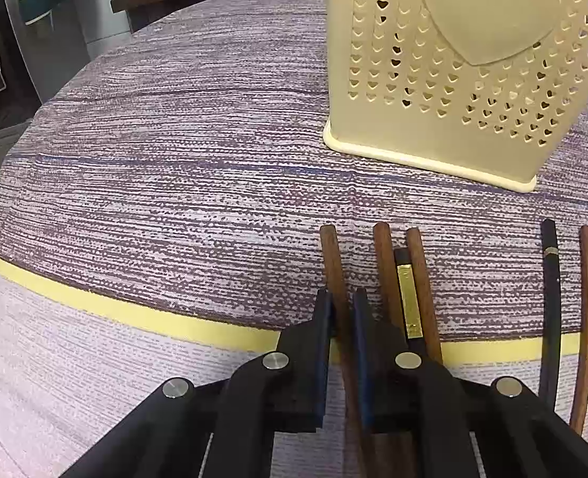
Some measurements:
The range from the camera to point (320, 132) is 19 centimeters.
Relative to the camera, the cream perforated utensil holder at (474, 35) sits at a depth of 10 centimeters.
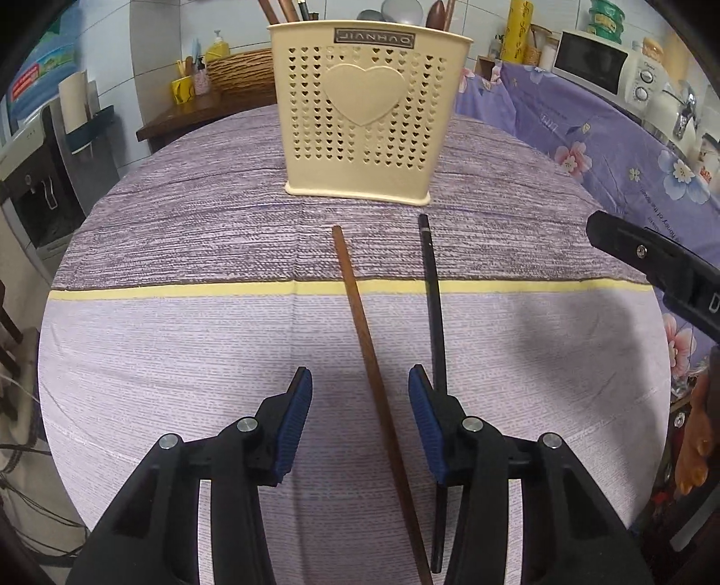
The range from the camera to point (431, 200) is 24 centimeters.
Relative to the camera, point (215, 407) sits at a depth of 12 centimeters.
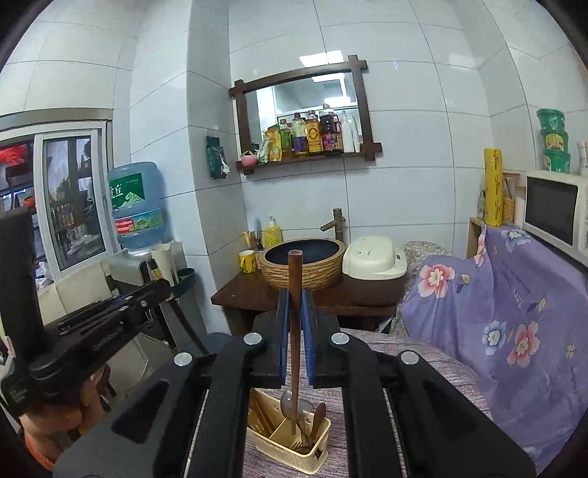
The range from the camera to point (213, 283) is 102 centimeters.
Relative to the camera, point (179, 96) sits at a depth of 80 centimeters.
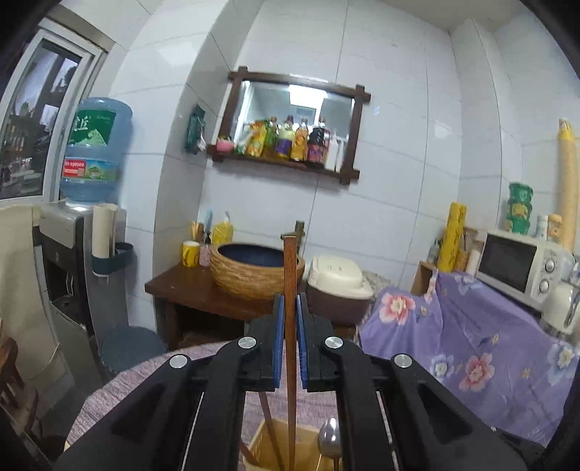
The range from the camera to the brown wooden chopstick at (290, 326) is 11 centimeters.
Relative to the camera, point (168, 224) sits at a depth of 83 centimeters.
